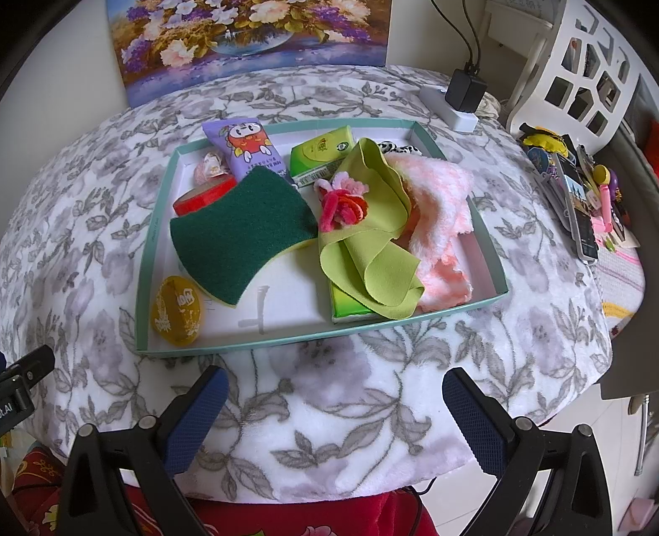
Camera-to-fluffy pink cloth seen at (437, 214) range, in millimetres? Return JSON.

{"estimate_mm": 169}

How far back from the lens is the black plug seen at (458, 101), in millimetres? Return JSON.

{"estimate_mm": 296}

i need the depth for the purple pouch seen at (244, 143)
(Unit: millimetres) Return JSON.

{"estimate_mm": 210}

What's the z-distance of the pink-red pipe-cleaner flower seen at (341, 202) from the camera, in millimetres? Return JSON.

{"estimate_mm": 171}

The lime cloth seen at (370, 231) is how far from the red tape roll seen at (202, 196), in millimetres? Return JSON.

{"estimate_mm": 129}

